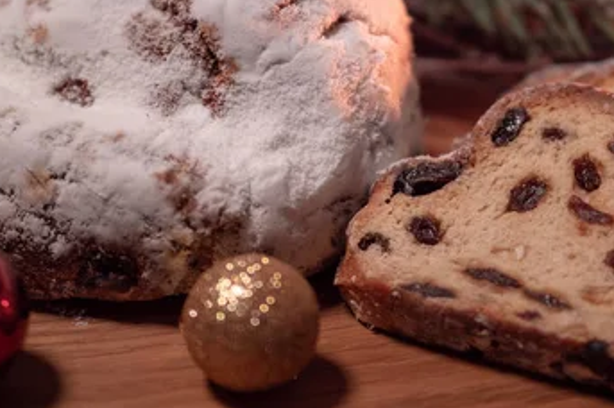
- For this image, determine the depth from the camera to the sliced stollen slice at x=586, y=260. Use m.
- About 0.350 metres
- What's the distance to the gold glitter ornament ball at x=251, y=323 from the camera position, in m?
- About 0.324 metres
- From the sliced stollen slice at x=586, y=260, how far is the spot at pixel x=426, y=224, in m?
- About 0.040 metres
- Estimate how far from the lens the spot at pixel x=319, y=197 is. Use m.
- About 0.364 metres
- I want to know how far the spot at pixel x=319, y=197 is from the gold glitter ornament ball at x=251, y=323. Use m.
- About 0.048 metres
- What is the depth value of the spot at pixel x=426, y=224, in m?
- About 0.366 metres
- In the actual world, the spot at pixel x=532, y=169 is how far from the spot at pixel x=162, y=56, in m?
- About 0.096 metres
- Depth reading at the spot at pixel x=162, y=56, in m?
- About 0.375 metres
